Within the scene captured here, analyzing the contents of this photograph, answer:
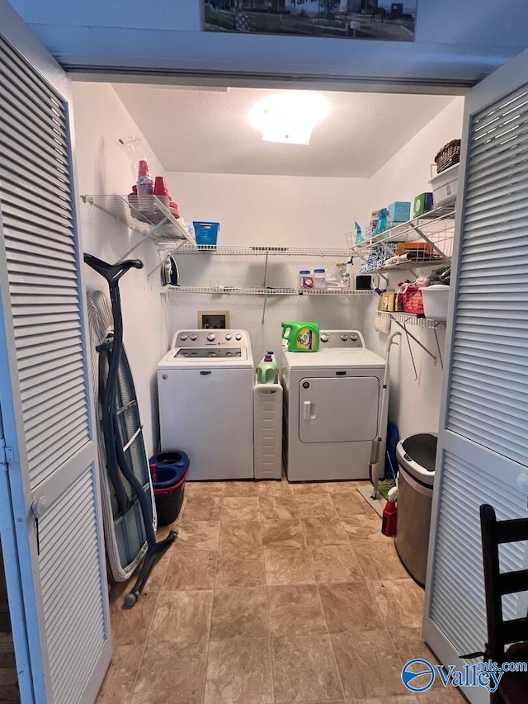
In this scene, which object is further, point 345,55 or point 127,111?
point 127,111

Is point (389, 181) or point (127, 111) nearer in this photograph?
point (127, 111)

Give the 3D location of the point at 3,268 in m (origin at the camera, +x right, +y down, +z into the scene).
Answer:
(-0.57, -0.18, 0.70)

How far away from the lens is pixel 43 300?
0.86 meters

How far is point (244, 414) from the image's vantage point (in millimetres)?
2414

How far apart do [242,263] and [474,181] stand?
216 cm

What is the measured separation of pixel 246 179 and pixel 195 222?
0.71m

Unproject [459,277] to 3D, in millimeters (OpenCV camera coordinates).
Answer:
(677, -258, 1113)

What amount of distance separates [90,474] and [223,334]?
5.92ft

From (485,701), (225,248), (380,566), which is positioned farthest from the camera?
(225,248)

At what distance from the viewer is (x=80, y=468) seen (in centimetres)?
103

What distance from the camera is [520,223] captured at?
0.90 meters

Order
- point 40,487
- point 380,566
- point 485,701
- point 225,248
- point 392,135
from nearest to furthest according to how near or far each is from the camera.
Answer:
point 40,487 < point 485,701 < point 380,566 < point 392,135 < point 225,248

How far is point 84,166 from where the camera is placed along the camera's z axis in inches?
55.5

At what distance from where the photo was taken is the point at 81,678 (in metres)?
1.03

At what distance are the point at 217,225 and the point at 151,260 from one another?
0.63 metres

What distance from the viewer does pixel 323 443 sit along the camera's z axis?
2447 mm

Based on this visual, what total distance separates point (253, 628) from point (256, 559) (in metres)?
0.37

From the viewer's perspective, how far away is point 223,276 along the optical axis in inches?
118

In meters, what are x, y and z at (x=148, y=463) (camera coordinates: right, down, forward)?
(-0.72, 0.69, 2.00)

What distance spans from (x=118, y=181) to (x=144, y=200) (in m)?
0.35

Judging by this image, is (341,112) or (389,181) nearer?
(341,112)

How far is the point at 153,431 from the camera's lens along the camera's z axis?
2.42 metres
